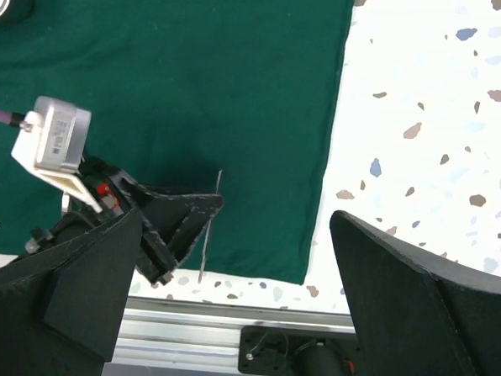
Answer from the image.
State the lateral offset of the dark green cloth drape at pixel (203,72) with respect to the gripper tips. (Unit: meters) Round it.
left 0.04 m
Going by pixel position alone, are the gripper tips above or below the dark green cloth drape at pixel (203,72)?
below
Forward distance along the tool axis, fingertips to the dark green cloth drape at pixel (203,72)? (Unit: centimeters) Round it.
22 cm
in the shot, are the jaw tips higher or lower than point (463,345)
higher
